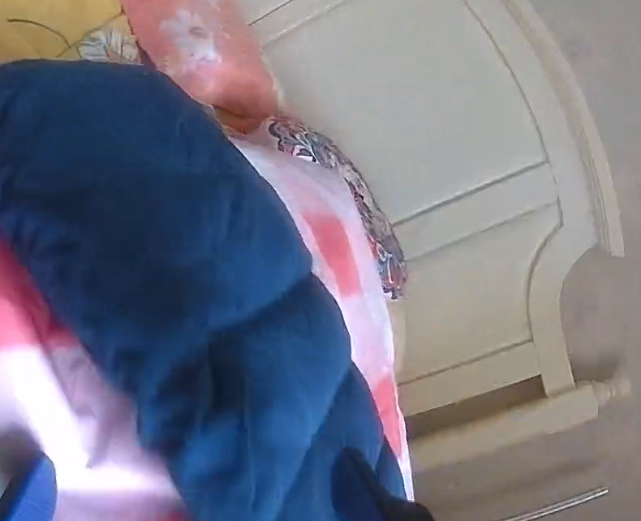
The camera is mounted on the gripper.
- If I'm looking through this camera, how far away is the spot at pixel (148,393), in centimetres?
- It's roughly 11.5 centimetres from the lens.
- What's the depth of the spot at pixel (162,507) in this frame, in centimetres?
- The depth is 12.0 centimetres.
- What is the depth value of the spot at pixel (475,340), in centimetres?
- Looks like 102.2 centimetres.
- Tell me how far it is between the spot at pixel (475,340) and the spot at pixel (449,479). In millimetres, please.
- That's roughly 324 millimetres.
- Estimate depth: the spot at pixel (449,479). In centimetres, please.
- Around 105.0 centimetres.
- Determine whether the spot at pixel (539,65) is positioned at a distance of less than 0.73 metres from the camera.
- No.
